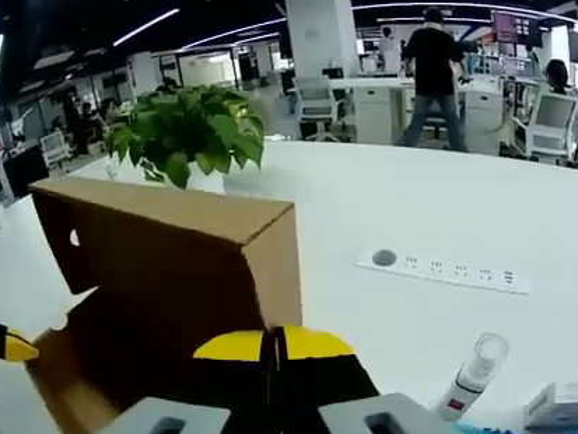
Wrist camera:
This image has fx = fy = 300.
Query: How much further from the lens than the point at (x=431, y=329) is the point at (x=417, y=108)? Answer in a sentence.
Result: The point at (x=417, y=108) is 2.09 metres farther back.
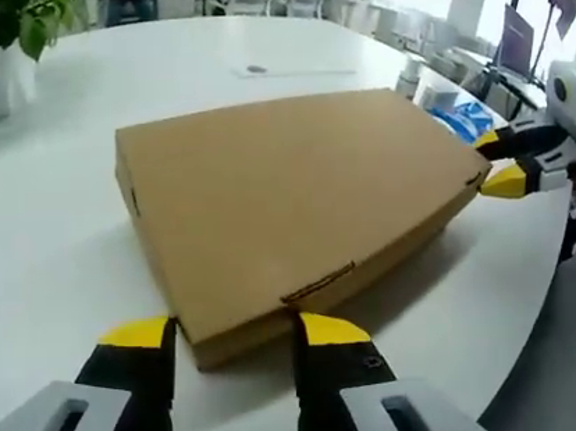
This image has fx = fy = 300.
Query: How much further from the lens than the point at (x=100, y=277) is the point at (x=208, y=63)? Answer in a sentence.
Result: The point at (x=208, y=63) is 0.32 metres farther back.
